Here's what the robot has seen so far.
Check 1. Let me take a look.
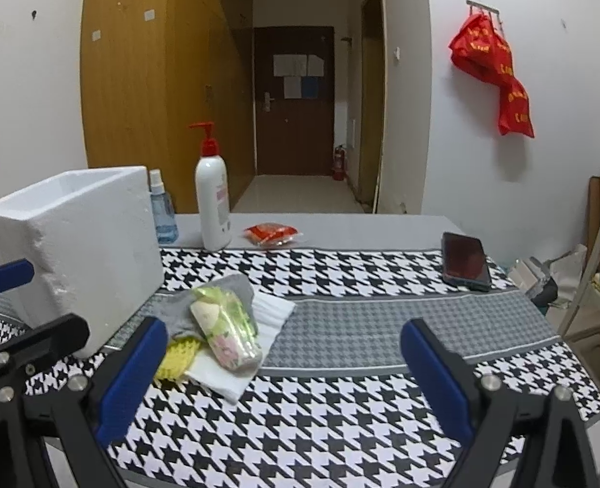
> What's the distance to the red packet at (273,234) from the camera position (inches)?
About 18.0 in.
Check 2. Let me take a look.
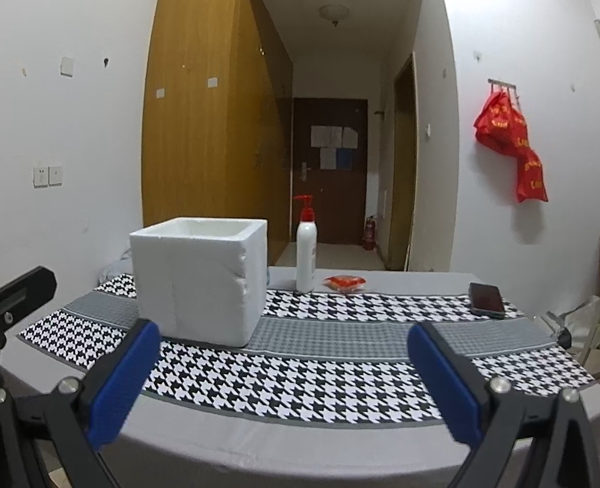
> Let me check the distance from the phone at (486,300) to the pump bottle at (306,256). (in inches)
About 15.8 in.
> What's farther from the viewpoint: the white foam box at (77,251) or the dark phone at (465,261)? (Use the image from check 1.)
The dark phone.
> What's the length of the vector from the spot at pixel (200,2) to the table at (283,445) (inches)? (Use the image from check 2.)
About 84.2 in.
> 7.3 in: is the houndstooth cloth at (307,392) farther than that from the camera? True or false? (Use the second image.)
True.
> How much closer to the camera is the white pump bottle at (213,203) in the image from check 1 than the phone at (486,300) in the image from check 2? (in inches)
4.3 in.
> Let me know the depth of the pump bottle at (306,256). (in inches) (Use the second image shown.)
About 23.4 in.
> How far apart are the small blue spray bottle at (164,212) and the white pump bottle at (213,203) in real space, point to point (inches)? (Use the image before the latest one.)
About 4.4 in.
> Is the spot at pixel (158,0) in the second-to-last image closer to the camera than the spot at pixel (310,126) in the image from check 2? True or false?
True.
